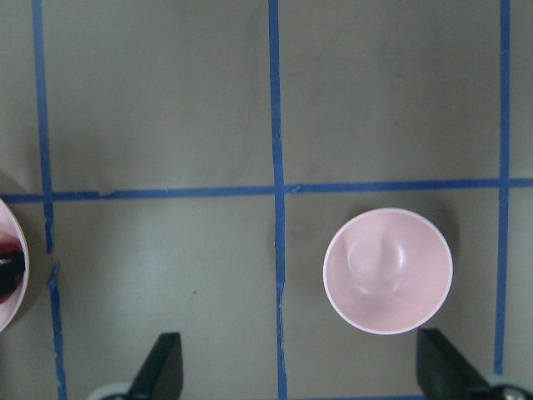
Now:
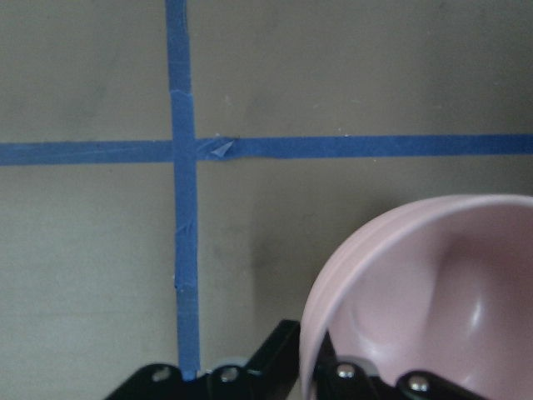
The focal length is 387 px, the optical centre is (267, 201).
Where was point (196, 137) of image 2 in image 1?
[284, 184]
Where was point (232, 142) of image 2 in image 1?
[300, 186]
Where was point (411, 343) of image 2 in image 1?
[379, 274]
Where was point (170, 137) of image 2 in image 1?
[273, 184]
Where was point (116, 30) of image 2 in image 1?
[250, 139]
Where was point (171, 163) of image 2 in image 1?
[274, 195]
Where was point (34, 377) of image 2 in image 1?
[216, 286]
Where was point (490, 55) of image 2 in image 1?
[419, 144]
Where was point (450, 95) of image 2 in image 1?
[399, 163]
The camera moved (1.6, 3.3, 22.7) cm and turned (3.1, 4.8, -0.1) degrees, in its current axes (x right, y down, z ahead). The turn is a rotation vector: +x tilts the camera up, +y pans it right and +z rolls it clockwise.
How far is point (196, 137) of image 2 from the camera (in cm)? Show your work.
Same point in image 1: (284, 184)
Lens distortion: small
Without the rotation = (284, 184) rotated by (-3.1, -4.8, 0.1) degrees = (252, 205)
Parallax in y = 205 - 137 = 68 px
Pixels from centre = 205 - 201 = 4 px
Depth = (focal length * move down - pixels from centre * move ahead) / parallax = (387 * 3.3 - 4 * 22.7) / 68 = (1277.1 - 90.8) / 68 = 1186.3 / 68 = 17.4 cm
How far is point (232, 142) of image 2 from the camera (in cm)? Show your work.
Same point in image 1: (300, 186)
Lens distortion: small
Without the rotation = (300, 186) rotated by (-3.1, -4.8, 0.1) degrees = (267, 207)
Parallax in y = 207 - 142 = 65 px
Pixels from centre = 207 - 201 = 6 px
Depth = (focal length * move down - pixels from centre * move ahead) / parallax = (387 * 3.3 - 6 * 22.7) / 65 = (1277.1 - 136.2) / 65 = 1140.9 / 65 = 17.6 cm
